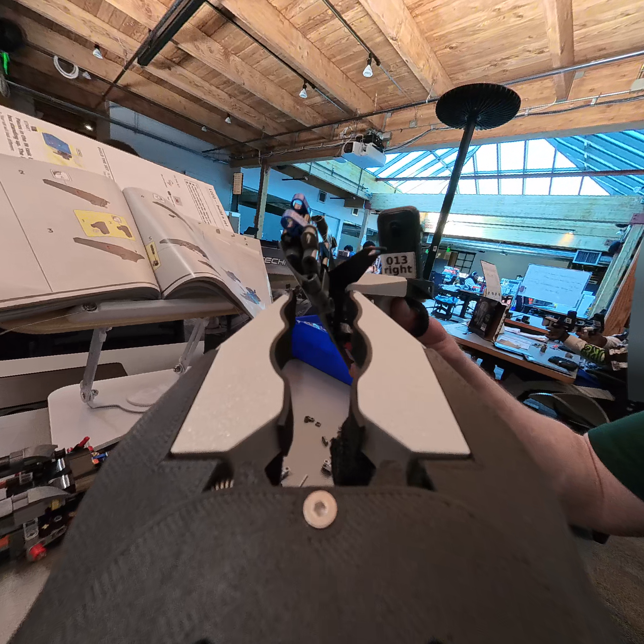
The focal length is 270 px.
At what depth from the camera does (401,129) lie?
4.401 metres

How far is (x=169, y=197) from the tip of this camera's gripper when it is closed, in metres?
0.465

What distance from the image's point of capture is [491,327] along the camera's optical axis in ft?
5.787

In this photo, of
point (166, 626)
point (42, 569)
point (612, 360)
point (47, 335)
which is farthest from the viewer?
point (612, 360)

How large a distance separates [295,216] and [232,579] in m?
0.127

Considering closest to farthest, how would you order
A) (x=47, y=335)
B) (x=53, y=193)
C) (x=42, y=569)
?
1. (x=42, y=569)
2. (x=53, y=193)
3. (x=47, y=335)

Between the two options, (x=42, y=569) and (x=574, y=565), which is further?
(x=42, y=569)

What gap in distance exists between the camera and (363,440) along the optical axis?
0.235 ft

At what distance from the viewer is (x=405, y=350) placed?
93mm

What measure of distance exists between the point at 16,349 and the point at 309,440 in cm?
140.7

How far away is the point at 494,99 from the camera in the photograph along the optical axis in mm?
1325

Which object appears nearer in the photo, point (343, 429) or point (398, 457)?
point (398, 457)

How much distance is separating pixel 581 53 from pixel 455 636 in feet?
15.596

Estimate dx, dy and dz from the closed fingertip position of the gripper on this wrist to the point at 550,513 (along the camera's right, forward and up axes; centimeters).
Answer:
(4.4, -10.0, -5.2)

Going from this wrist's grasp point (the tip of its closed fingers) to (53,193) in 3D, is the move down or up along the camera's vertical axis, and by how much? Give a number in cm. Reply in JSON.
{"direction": "up", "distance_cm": 13.0}

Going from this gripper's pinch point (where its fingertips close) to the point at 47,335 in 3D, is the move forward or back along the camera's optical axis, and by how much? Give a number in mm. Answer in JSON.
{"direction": "forward", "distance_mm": 871}

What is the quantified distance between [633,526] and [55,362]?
848mm

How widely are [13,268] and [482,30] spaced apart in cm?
429.3

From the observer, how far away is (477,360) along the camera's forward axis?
2.222 meters

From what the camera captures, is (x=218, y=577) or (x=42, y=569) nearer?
(x=218, y=577)

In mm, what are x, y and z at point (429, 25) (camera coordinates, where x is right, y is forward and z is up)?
(1118, 2811, 3080)

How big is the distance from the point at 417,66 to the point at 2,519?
4.314 meters

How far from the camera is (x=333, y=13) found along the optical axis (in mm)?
2877

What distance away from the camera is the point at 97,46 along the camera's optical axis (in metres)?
4.192

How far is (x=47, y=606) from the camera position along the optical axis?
0.137 ft

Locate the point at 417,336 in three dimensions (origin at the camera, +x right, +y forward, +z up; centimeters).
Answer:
(8.4, 23.9, -1.3)

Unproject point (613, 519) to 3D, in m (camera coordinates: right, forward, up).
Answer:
(0.322, 0.299, -0.218)
